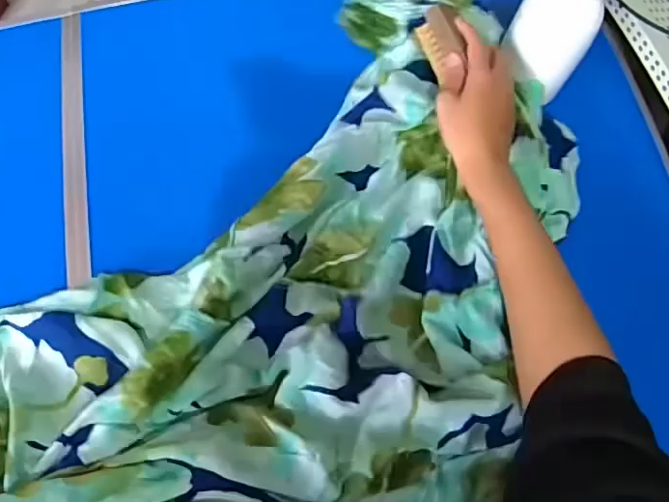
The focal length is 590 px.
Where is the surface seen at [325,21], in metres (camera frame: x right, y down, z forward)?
(-0.001, -0.221, 0.548)

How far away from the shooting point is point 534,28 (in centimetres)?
48.3

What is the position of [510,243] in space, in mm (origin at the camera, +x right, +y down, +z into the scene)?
(131, -6, 423)

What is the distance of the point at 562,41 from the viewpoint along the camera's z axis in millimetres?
479

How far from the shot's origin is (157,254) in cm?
46.6

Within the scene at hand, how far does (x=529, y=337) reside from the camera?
38.8 centimetres

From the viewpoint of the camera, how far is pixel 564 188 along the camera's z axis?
1.749ft

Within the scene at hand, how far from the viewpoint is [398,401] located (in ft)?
1.330

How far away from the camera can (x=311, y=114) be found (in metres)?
0.520

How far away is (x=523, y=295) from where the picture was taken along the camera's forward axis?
39.8cm

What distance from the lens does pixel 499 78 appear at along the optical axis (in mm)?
477
